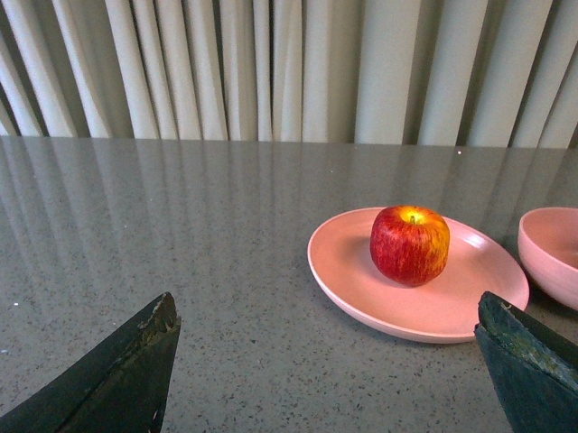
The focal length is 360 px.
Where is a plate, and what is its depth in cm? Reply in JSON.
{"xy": [436, 311], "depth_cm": 30.9}
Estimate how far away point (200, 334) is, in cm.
28.6
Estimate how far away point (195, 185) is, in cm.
54.3
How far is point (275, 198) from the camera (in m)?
0.507
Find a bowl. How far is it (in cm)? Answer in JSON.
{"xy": [548, 229], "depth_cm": 37.1}
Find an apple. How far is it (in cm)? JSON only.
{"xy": [410, 234], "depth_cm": 30.3}
